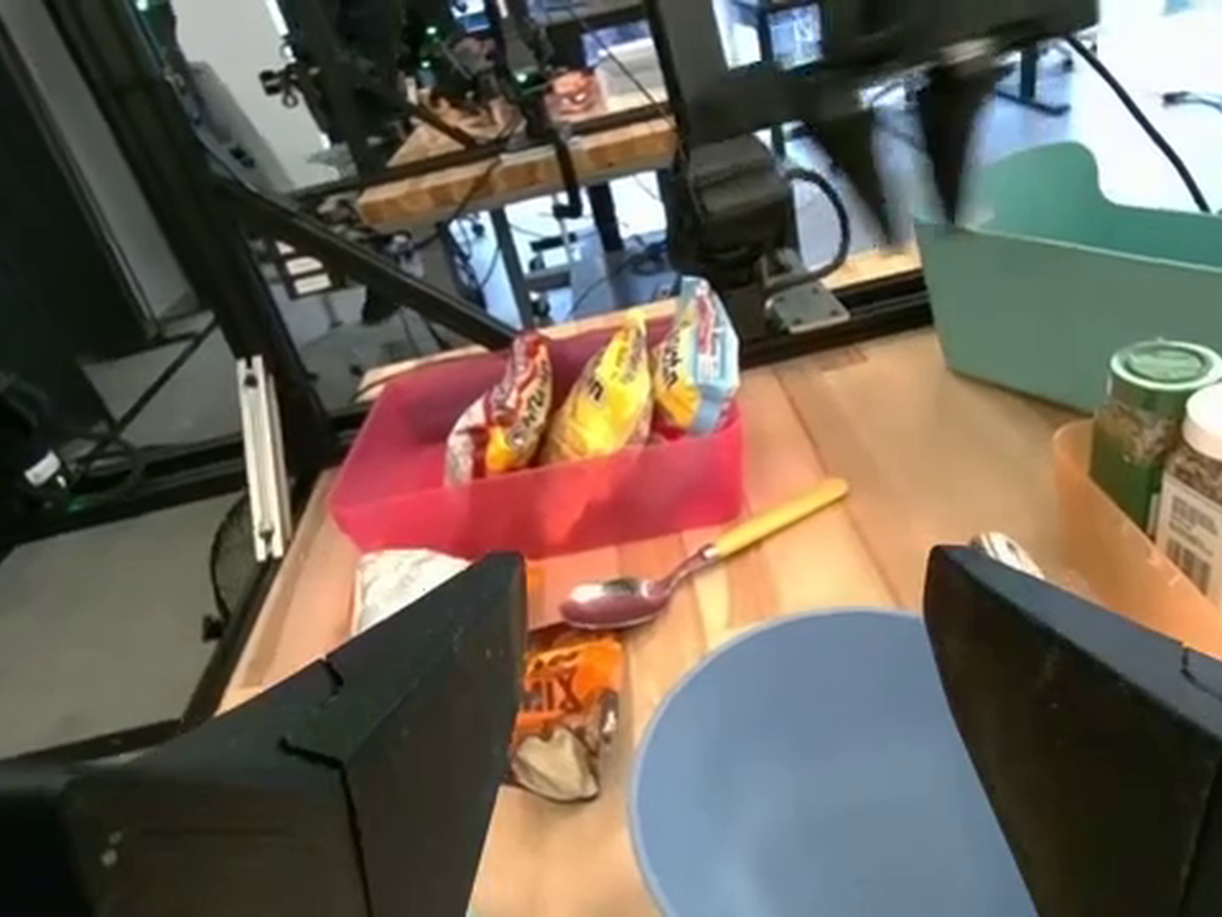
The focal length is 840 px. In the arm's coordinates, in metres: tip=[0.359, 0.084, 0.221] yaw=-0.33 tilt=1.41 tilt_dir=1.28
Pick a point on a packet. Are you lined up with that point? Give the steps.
Packet: pixel (497, 431)
Spot straight below the gripper: below the picture
Offset right in the picture ≈ -0.153 m
Offset up in the picture ≈ 0.359 m
Picture right, in the arm's axes = (cos(yaw), sin(yaw)) = (cos(-0.33), sin(-0.33)) = (0.946, -0.324)
Picture up, in the arm's axes = (-sin(yaw), cos(yaw)) = (0.324, 0.946)
Move = offset right * picture right + offset up * picture up = -0.153 * (0.946, -0.324) + 0.359 * (0.324, 0.946) = (-0.028, 0.389) m
New position = tip + move = (0.359, 0.084) + (-0.028, 0.389) = (0.331, 0.473) m
Length of the move = sqrt((-0.028)^2 + 0.389^2) = 0.390 m
Lined up (within 0.02 m)? 0.390 >= 0.02, so no
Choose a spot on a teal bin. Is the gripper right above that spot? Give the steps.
Teal bin: pixel (1067, 276)
Spot straight below the gripper: below the picture
Offset right in the picture ≈ 0.192 m
Offset up in the picture ≈ 0.379 m
Picture right, in the arm's axes = (cos(yaw), sin(yaw)) = (cos(-0.33), sin(-0.33)) = (0.946, -0.324)
Picture up, in the arm's axes = (-sin(yaw), cos(yaw)) = (0.324, 0.946)
Move = offset right * picture right + offset up * picture up = 0.192 * (0.946, -0.324) + 0.379 * (0.324, 0.946) = (0.304, 0.296) m
New position = tip + move = (0.359, 0.084) + (0.304, 0.296) = (0.663, 0.380) m
Length of the move = sqrt(0.304^2 + 0.296^2) = 0.424 m
Lined up (within 0.02 m)? 0.424 >= 0.02, so no
